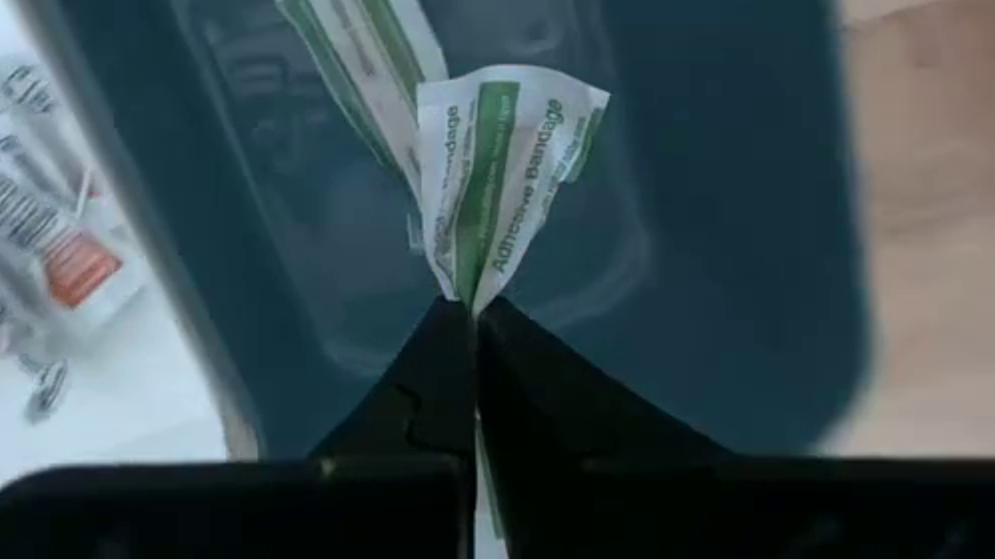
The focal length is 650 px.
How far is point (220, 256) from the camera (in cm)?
16.7
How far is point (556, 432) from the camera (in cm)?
6.3
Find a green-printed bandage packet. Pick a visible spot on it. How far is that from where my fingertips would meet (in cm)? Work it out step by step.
Where the fingertips would meet: pixel (467, 319), depth ≈ 11.0 cm
Green-printed bandage packet: pixel (350, 8), depth ≈ 17.6 cm
Ahead = object depth − fingertip depth = 17.6 − 11.0 = 6.6 cm
Right of the fingertips ≈ -2.5 cm
Down from the fingertips ≈ -7.3 cm
Distance = √(ahead² + right² + down²) = √(6.6² + (-2.5)² + (-7.3)²) = 10.2 cm
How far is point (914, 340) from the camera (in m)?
0.229
